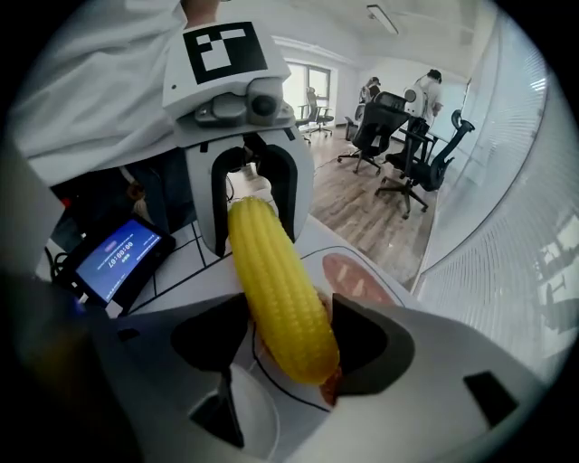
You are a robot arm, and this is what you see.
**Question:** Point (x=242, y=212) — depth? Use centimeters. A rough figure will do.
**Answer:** 12 cm

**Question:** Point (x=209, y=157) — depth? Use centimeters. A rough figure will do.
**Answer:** 10 cm

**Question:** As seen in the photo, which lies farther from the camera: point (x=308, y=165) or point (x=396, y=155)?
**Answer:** Point (x=396, y=155)

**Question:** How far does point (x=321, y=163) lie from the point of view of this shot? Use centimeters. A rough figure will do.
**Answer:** 168 cm

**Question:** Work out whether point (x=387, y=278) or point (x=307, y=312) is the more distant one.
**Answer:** Point (x=387, y=278)

